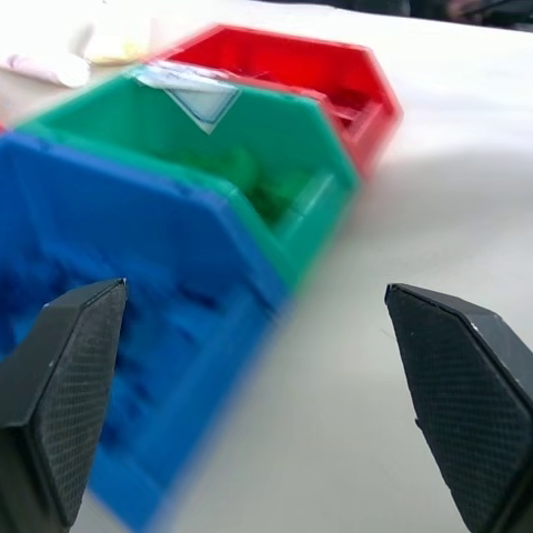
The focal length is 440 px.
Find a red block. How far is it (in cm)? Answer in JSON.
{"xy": [341, 74], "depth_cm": 37.0}
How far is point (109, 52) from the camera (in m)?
0.559
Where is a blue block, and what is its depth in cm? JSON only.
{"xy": [205, 300], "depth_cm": 22.3}
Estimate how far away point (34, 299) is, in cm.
24.3
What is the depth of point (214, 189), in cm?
19.7
